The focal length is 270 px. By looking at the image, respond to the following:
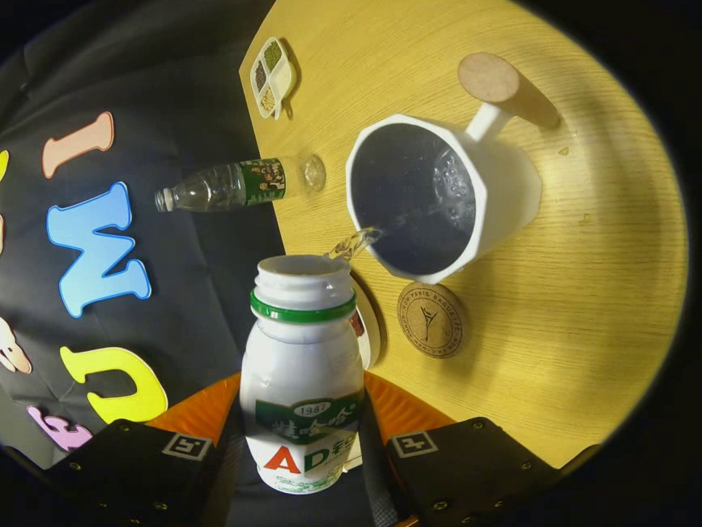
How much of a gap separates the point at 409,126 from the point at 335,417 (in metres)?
0.135

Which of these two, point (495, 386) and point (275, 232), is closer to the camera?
point (495, 386)

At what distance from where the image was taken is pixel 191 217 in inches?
21.84

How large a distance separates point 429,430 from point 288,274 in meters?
0.082

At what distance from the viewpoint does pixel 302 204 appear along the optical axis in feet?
1.422

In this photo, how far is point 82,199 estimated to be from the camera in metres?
0.415

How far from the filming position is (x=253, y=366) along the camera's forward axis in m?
0.094

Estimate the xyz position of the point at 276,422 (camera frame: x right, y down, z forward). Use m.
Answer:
(-0.028, 0.075, 0.088)

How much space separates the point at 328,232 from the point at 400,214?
245mm

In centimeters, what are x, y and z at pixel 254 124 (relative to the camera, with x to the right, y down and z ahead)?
(-20.2, -36.5, 49.6)

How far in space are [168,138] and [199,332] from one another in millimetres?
614

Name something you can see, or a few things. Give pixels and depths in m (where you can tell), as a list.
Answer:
- coaster [432, 319]: 0.229 m
- cup [491, 188]: 0.073 m
- bottle [302, 371]: 0.090 m
- table [589, 306]

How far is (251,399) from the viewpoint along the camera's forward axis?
0.304 feet

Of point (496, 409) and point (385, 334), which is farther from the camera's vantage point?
point (385, 334)

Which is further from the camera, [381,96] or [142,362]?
[142,362]

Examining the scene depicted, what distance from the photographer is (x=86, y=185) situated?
16.42 inches

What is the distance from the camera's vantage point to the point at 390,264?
11.1cm

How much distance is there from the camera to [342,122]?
10.23 inches
